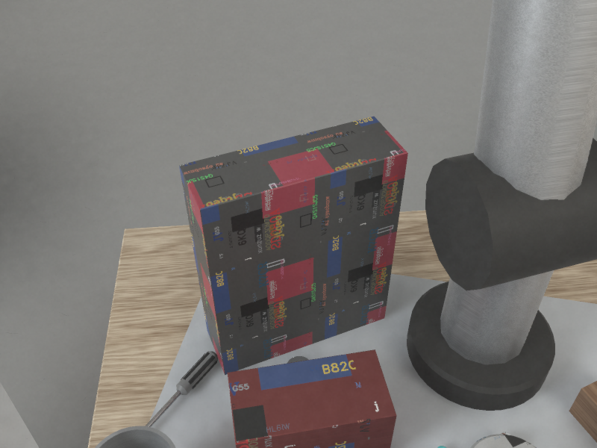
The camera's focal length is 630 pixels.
What's the distance from my viewpoint to the screwdriver at pixel <189, 381>?
[A] 58.7cm [B] 41.5cm
Answer:
[A]
What's the distance from my viewpoint to the spot at pixel <86, 149>?
[A] 293.8cm [B] 203.0cm
Answer:
[B]
What's the distance from my viewpoint to the box at pixel <313, 404>?
[A] 79.6cm [B] 125.6cm [C] 50.5cm [D] 32.0cm
Answer:
[C]
What's the distance from my viewpoint to the spot at pixel <227, 355>?
[A] 83.4cm [B] 118.5cm [C] 41.3cm [D] 58.7cm
Answer:
[D]
